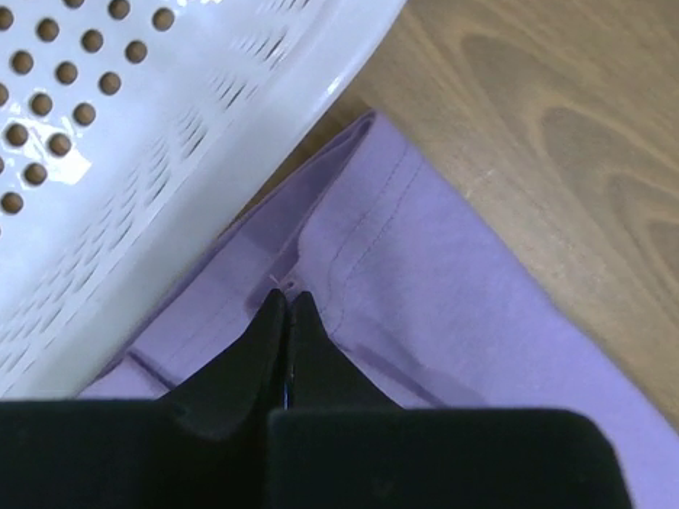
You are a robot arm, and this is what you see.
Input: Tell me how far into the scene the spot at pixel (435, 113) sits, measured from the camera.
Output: 7.0 inches
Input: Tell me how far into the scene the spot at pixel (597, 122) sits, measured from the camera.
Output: 7.3 inches
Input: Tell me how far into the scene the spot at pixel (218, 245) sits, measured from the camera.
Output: 7.1 inches
